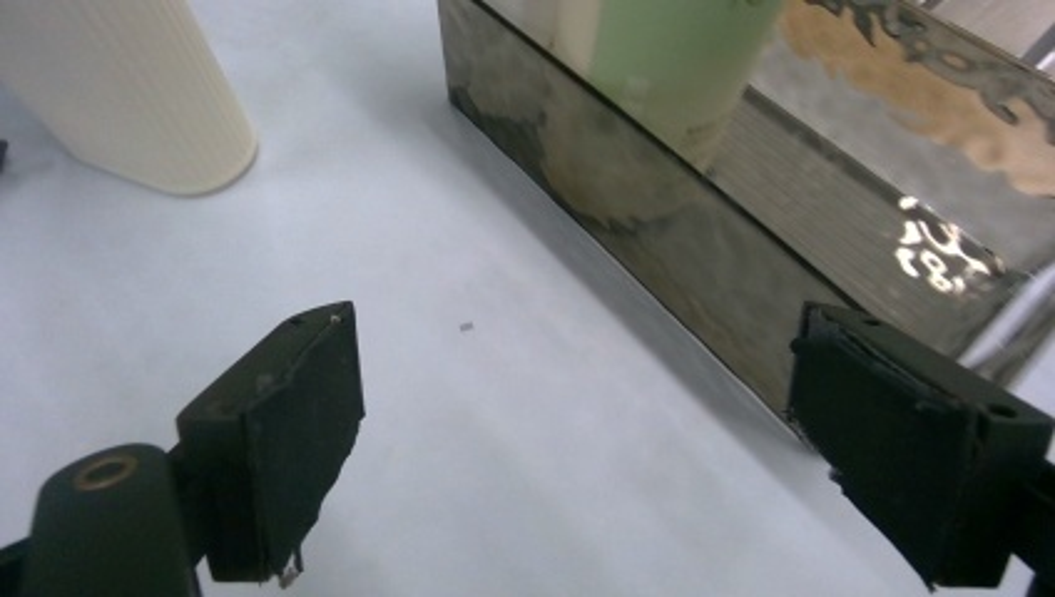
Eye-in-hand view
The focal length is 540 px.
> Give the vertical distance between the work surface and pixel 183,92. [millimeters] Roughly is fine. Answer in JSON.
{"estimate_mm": 51}
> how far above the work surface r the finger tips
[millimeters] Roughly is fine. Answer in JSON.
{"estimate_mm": 107}
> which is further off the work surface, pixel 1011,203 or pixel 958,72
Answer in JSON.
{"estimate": "pixel 958,72"}
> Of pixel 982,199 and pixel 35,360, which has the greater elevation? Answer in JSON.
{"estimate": "pixel 982,199"}
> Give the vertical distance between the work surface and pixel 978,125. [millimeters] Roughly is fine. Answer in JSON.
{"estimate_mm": 46}
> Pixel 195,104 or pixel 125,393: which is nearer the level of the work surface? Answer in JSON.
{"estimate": "pixel 125,393"}
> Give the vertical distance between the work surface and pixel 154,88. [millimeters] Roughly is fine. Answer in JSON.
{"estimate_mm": 59}
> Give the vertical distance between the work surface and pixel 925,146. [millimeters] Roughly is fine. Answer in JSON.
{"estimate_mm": 26}
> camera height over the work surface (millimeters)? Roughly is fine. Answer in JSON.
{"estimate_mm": 209}
